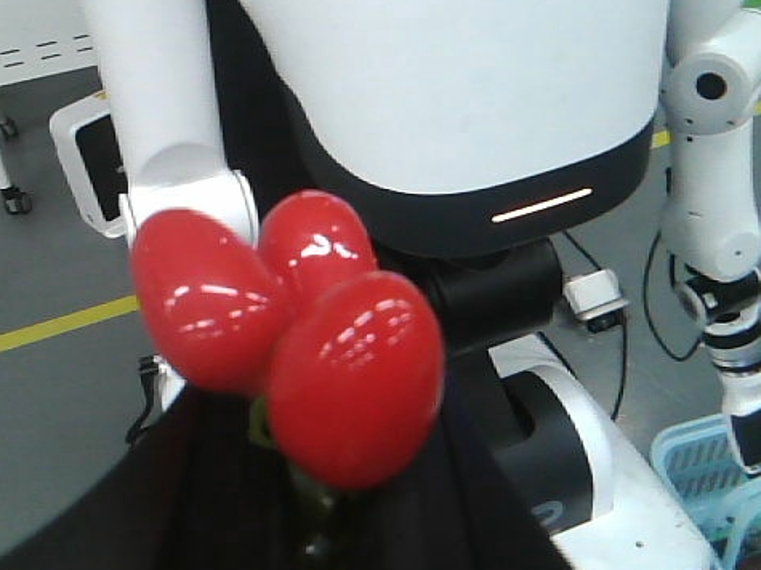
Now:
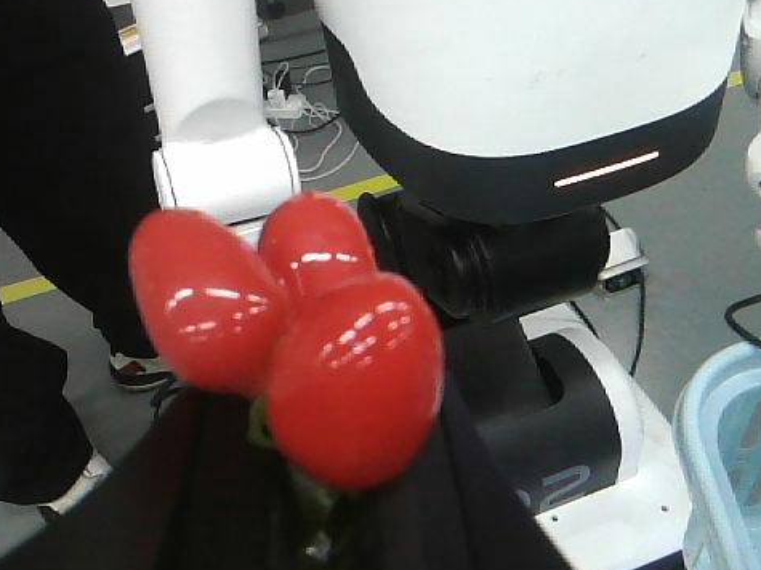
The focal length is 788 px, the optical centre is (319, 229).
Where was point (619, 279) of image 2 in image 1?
[601, 319]
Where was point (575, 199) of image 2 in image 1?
[514, 234]
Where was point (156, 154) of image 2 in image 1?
[121, 196]
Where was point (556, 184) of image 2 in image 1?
[494, 220]
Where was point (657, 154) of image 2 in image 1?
[589, 191]
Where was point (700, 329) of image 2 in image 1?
[683, 368]
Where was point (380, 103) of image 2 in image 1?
[327, 143]
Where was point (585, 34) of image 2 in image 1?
[510, 79]
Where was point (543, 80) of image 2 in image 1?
[474, 122]
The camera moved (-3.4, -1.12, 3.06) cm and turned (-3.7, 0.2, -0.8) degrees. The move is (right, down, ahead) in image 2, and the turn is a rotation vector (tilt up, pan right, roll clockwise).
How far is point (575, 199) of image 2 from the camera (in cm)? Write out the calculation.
Same point in image 1: (514, 234)
Lens distortion: small
With the camera's turn undone = (514, 234) rotated by (3.7, -0.2, 0.8) degrees = (512, 186)
Parallax in x = 512 - 575 = -63 px
Pixels from centre = 512 - 319 = 193 px
Depth = (focal length * move right - pixels from centre * move ahead) / parallax = (788 * (-3.4) - 193 * 3.06) / (-63) = (-2679.2 - 590.58) / (-63) = -3269.78 / (-63) = 51.9 cm
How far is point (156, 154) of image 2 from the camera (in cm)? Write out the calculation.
Same point in image 1: (121, 196)
Lens distortion: small
With the camera's turn undone = (121, 196) rotated by (3.7, -0.2, 0.8) degrees = (118, 142)
Parallax in x = 118 - 156 = -38 px
Pixels from centre = 118 - 319 = -201 px
Depth = (focal length * move right - pixels from centre * move ahead) / parallax = (788 * (-3.4) - (-201) * 3.06) / (-38) = (-2679.2 - (-615.06)) / (-38) = -2064.14 / (-38) = 54.3 cm
